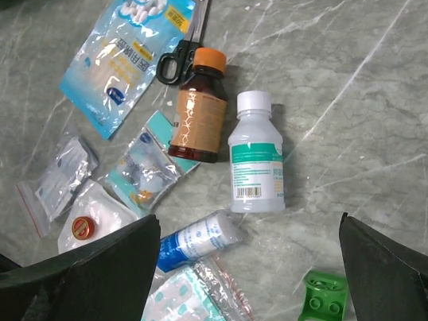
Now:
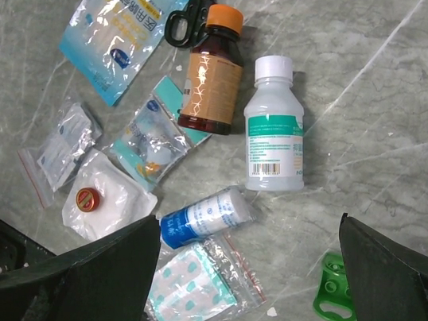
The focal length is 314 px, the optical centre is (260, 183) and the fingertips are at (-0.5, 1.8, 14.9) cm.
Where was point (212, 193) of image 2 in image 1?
[201, 217]
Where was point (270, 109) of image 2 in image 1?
[251, 138]
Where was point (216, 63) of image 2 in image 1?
[202, 99]
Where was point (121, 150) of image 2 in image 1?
[115, 180]
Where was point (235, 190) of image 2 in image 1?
[223, 213]
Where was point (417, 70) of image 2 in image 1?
[381, 100]
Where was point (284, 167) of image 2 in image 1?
[265, 190]
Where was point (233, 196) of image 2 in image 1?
[220, 219]
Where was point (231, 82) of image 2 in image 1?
[216, 114]
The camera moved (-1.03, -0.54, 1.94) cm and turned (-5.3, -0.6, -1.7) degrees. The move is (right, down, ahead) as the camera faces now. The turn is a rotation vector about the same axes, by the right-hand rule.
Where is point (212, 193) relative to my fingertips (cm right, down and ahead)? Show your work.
Match in image 1: (201, 217)
Lens distortion: small
Corrected for the turn = (201, 217) rotated by (5.3, 0.6, 1.7) degrees = (204, 186)
Disparity in x = 204 − 212 = -8 px, too small to triangulate
Depth ≈ 29.4 cm
Right of the camera = (x − centre x) × depth / focal length = (212 − 260) × 29.4 / 314 = -4.5 cm
Down from the camera = (y − centre y) × depth / focal length = (193 − 183) × 29.4 / 314 = 0.9 cm
From the fingertips = (right, down, depth) − fingertips = (-4.5, 0.9, 29.4) − (-0.5, 1.8, 14.9) = (-4.0, -0.9, 14.5) cm
Between the fingers? no
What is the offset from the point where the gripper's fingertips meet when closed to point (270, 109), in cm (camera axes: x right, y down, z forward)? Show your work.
Match in image 1: (251, 138)
Lens distortion: small
Corrected for the turn = (251, 138) rotated by (5.3, 0.6, 1.7) degrees = (256, 108)
Disparity in x = 256 − 270 = -14 px
Pixels from centre = 256 − 260 = -4 px
Depth = (focal length × move right − pixels from centre × move ahead) / disparity = (314 × (-1.03) − (-4) × 1.94) / (-14) = (-323.42 − (-7.76)) / (-14) = -315.66 / (-14) = 22.5 cm
Right of the camera = (x − centre x) × depth / focal length = (270 − 260) × 22.5 / 314 = 0.7 cm
Down from the camera = (y − centre y) × depth / focal length = (109 − 183) × 22.5 / 314 = -5.3 cm
From the fingertips = (right, down, depth) − fingertips = (0.7, -5.3, 22.5) − (-0.5, 1.8, 14.9) = (1.2, -7.1, 7.6) cm
Between the fingers? no
